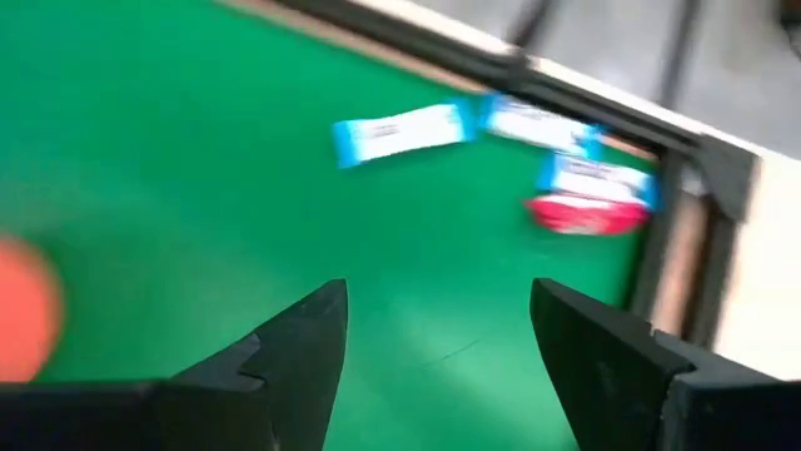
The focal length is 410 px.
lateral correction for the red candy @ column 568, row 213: 11.1 centimeters right
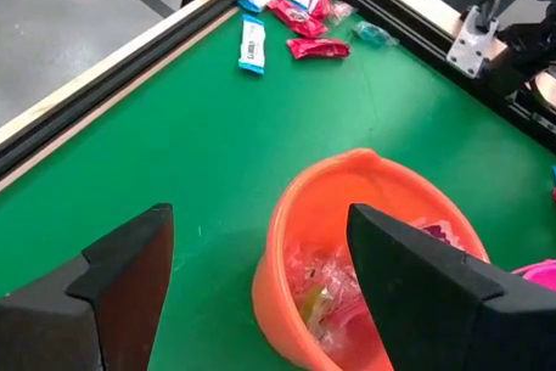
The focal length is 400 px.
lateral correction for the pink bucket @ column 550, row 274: 25.1 centimeters right
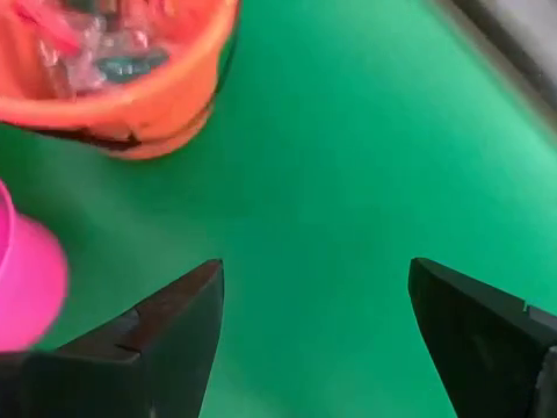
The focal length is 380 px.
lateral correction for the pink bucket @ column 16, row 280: 15.0 centimeters left
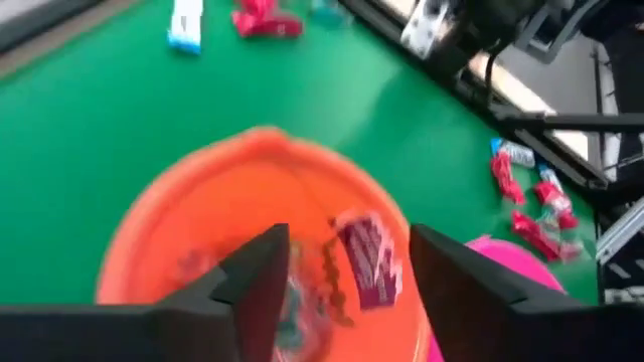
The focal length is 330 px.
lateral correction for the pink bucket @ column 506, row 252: 13.9 centimeters right
